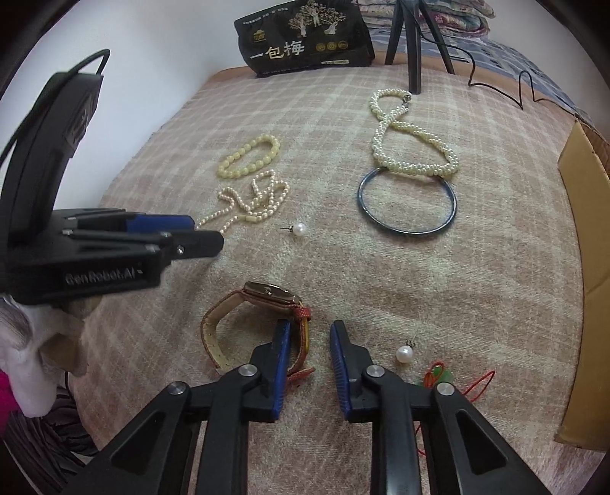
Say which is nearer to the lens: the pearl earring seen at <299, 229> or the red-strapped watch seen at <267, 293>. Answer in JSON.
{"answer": "red-strapped watch"}
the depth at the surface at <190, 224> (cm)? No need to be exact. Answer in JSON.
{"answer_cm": 18}
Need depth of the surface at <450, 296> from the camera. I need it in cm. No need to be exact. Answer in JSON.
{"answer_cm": 11}
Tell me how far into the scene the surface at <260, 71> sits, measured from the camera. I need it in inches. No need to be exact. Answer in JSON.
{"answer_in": 13}
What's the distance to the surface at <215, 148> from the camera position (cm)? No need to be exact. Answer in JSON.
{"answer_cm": 24}
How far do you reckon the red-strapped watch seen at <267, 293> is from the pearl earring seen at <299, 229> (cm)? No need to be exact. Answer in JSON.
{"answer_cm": 5}
